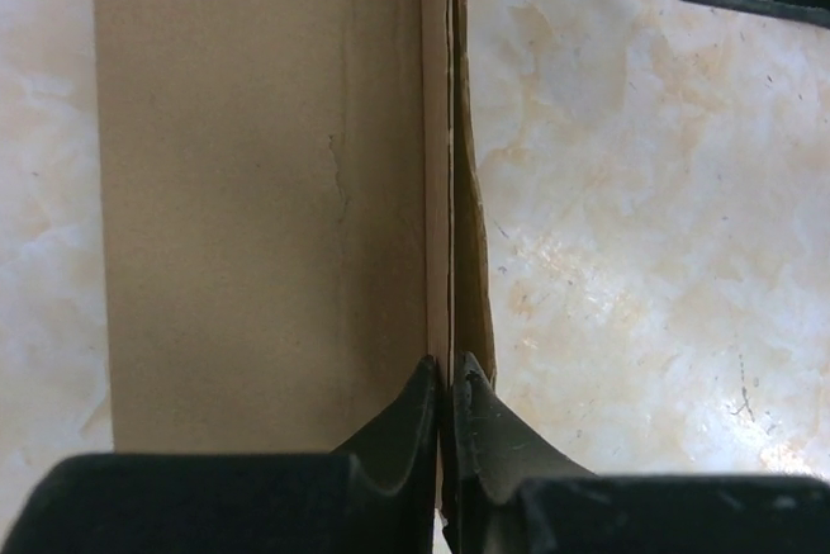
Compute the lateral displacement of the cardboard at (276, 95) from the center of the fingertips.
A. left 49 mm
B. right 49 mm
A.
how far forward must the claw go to be level with the cardboard at (276, 95)
A. 194 mm
B. 63 mm
C. 133 mm
D. 91 mm
B.
